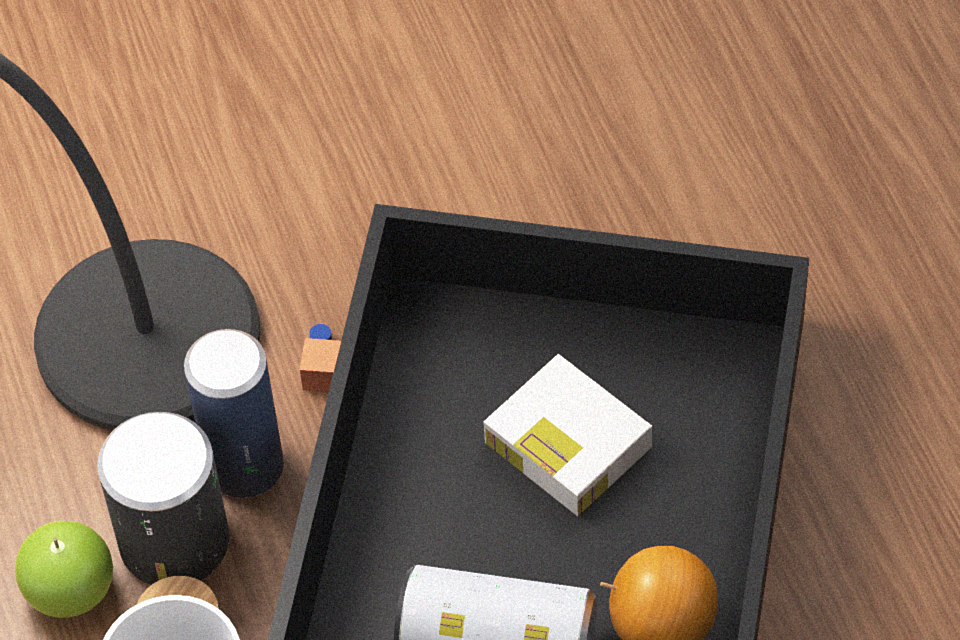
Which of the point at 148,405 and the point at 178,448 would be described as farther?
the point at 148,405

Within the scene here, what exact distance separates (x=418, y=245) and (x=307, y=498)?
0.232m

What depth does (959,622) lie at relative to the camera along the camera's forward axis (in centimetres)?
197.6

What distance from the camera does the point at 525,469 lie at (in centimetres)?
204.0

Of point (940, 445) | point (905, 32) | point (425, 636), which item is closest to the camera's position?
point (425, 636)

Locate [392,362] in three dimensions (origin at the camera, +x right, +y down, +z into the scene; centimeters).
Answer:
(-6.1, 2.9, 210.2)

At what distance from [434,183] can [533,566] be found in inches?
12.86

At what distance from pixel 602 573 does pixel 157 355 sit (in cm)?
34.8

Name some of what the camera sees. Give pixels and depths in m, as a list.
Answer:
- block (318, 364): 2.076 m
- box (568, 434): 2.031 m

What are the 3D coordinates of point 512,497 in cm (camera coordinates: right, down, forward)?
(2.2, 11.9, 203.8)

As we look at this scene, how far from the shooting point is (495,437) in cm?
204.2

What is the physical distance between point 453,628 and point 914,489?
339 mm

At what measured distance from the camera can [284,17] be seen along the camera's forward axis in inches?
89.89

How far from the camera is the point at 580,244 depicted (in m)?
2.069

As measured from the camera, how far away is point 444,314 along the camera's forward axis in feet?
6.966

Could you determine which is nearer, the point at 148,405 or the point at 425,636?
the point at 425,636

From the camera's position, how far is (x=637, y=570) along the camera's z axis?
1.927m

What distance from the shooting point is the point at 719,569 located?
2001 millimetres
